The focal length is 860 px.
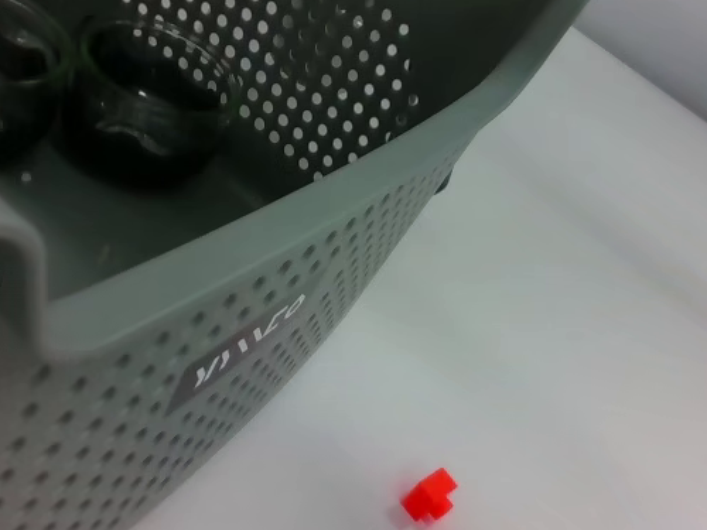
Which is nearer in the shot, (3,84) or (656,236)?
(3,84)

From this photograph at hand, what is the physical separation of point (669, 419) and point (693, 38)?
0.505 m

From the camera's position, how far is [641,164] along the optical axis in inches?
27.23

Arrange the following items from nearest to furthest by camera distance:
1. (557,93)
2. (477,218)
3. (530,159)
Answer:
(477,218) → (530,159) → (557,93)

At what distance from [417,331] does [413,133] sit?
0.217 meters

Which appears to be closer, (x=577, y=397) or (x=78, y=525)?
(x=78, y=525)

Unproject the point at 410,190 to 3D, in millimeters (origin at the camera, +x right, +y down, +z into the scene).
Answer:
(17, -23, 262)

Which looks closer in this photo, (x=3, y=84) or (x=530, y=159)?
(x=3, y=84)

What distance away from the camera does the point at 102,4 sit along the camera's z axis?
1.384 feet

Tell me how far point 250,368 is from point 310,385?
0.124 metres

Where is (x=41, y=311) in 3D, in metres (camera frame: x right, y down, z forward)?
(-0.038, 0.006, 0.103)

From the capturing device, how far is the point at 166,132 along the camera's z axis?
0.369m

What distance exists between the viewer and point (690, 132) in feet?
2.630

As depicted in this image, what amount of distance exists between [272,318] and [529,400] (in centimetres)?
23.4

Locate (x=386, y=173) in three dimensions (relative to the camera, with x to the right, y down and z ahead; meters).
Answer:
(0.007, -0.021, 0.192)

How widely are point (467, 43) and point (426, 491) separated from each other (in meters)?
0.175

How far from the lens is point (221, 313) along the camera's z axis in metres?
0.180

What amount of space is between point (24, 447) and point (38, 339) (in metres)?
0.051

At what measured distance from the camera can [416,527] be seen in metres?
0.333

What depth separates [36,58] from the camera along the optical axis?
0.373 m

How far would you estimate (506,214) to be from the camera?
53.9 centimetres

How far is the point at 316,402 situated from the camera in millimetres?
354

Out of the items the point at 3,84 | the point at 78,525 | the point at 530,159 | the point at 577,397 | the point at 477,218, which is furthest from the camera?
the point at 530,159
